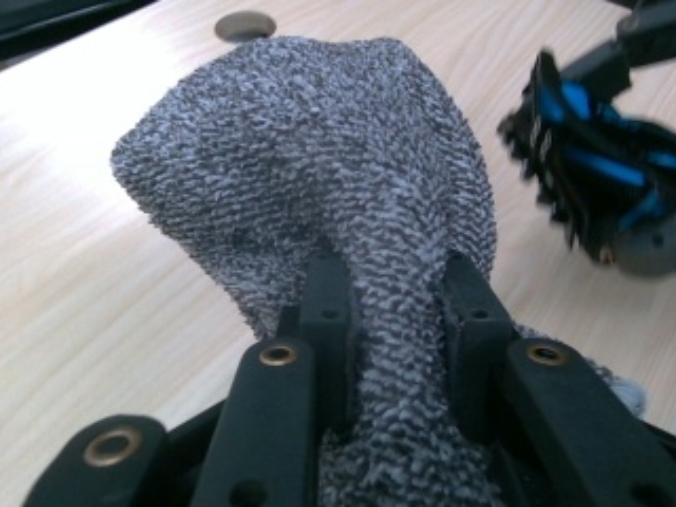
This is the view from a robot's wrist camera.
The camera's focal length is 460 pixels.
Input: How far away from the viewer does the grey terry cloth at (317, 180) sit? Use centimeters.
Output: 9.4 cm
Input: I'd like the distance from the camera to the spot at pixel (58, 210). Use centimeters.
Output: 26.0 cm
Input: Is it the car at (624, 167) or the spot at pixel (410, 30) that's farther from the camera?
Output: The spot at pixel (410, 30)
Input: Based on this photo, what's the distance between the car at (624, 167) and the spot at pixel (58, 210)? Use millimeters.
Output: 274 mm
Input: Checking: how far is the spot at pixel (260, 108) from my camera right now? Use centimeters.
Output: 9.6 cm
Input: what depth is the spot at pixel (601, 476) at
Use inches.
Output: 1.9 in
